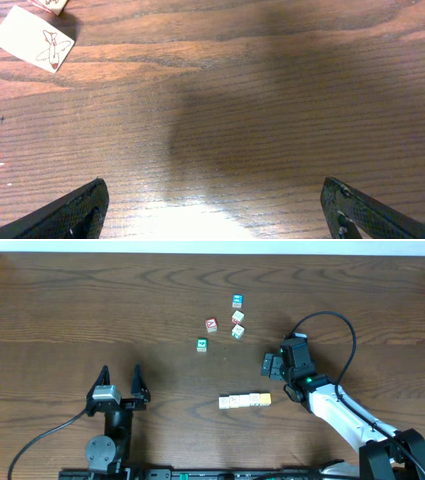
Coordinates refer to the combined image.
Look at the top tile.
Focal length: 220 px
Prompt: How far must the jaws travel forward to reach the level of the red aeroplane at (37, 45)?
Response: Around 8.4 cm.

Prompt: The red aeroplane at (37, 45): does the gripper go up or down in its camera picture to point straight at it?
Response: Up.

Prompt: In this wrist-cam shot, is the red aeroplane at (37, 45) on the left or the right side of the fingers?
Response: Left.

